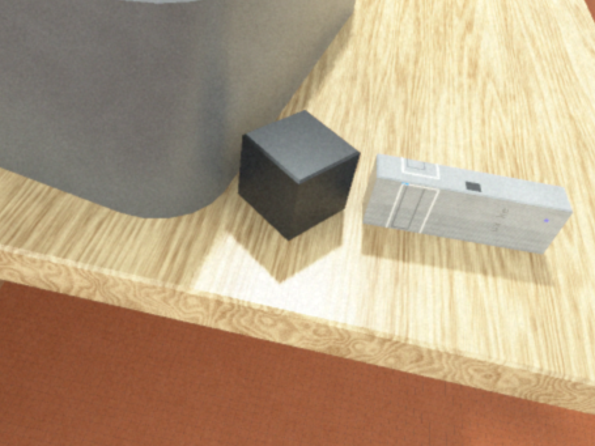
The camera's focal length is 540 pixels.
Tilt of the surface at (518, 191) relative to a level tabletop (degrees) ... 0
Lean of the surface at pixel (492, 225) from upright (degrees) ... 0
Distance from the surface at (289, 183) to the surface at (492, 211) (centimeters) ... 11.6
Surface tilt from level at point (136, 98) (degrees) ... 90
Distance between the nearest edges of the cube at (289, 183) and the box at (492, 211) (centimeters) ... 1.0
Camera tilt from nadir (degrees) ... 44
